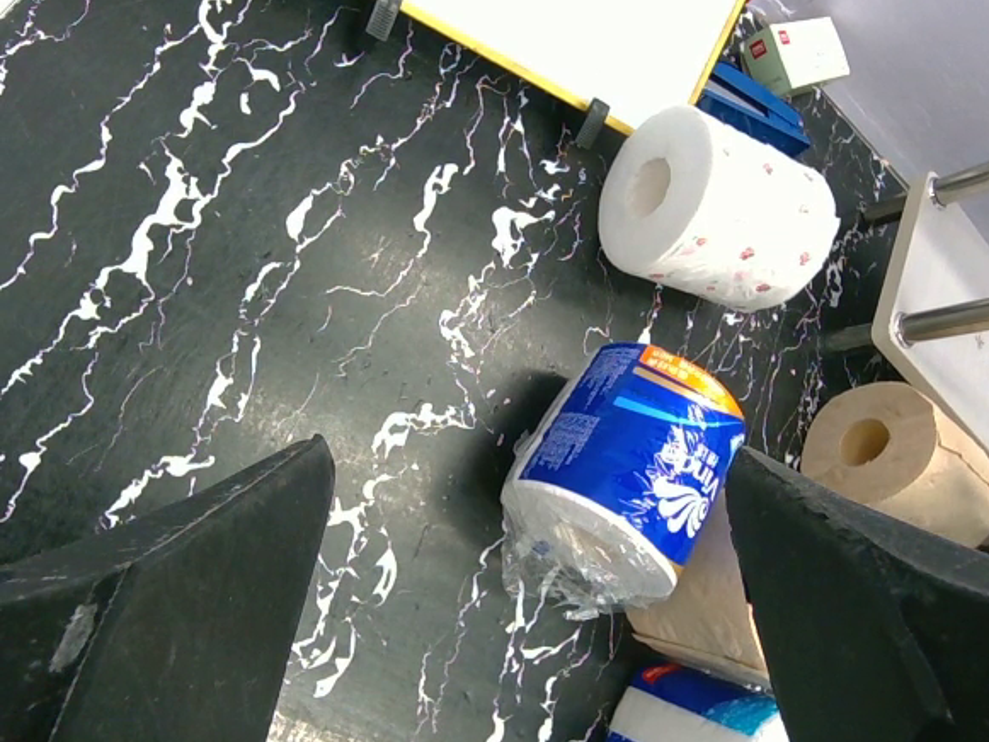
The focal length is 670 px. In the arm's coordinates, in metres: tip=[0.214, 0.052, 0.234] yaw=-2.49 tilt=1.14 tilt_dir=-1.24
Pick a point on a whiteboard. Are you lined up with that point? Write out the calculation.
Whiteboard: pixel (630, 34)
Going straight down, the gripper lands at: (280, 473)
Offset right in the picture ≈ 0.183 m
Offset up in the picture ≈ 0.282 m
Picture right, in the arm's axes = (cos(yaw), sin(yaw)) = (cos(-2.49), sin(-2.49)) = (-0.795, -0.606)
Picture up, in the arm's axes = (-sin(yaw), cos(yaw)) = (0.606, -0.795)
Move = offset right × picture right + offset up × picture up = 0.183 × (-0.795, -0.606) + 0.282 × (0.606, -0.795) = (0.025, -0.335) m
Target = tip + move = (0.214, 0.052) + (0.025, -0.335) = (0.239, -0.283) m
Distance to move = √(0.025² + (-0.335)²) = 0.336 m
Lined up (within 0.02 m)? 0.336 ≥ 0.02, so no
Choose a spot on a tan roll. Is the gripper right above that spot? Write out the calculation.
Tan roll: pixel (882, 448)
Going straight down, the gripper lands at: (280, 473)
Offset right in the picture ≈ 0.416 m
Offset up in the picture ≈ 0.024 m
Picture right, in the arm's axes = (cos(yaw), sin(yaw)) = (cos(-2.49), sin(-2.49)) = (-0.795, -0.606)
Picture up, in the arm's axes = (-sin(yaw), cos(yaw)) = (0.606, -0.795)
Move = offset right × picture right + offset up × picture up = 0.416 × (-0.795, -0.606) + 0.024 × (0.606, -0.795) = (-0.316, -0.271) m
Target = tip + move = (0.214, 0.052) + (-0.316, -0.271) = (-0.102, -0.219) m
Distance to move = √((-0.316)² + (-0.271)²) = 0.416 m
Lined up (within 0.02 m)? 0.416 ≥ 0.02, so no
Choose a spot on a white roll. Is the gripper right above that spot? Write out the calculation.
White roll: pixel (708, 213)
Going straight down, the gripper lands at: (280, 473)
Offset right in the picture ≈ 0.205 m
Offset up in the picture ≈ 0.150 m
Picture right, in the arm's axes = (cos(yaw), sin(yaw)) = (cos(-2.49), sin(-2.49)) = (-0.795, -0.606)
Picture up, in the arm's axes = (-sin(yaw), cos(yaw)) = (0.606, -0.795)
Move = offset right × picture right + offset up × picture up = 0.205 × (-0.795, -0.606) + 0.150 × (0.606, -0.795) = (-0.072, -0.243) m
Target = tip + move = (0.214, 0.052) + (-0.072, -0.243) = (0.142, -0.191) m
Distance to move = √((-0.072)² + (-0.243)²) = 0.253 m
Lined up (within 0.02 m)? 0.253 ≥ 0.02, so no
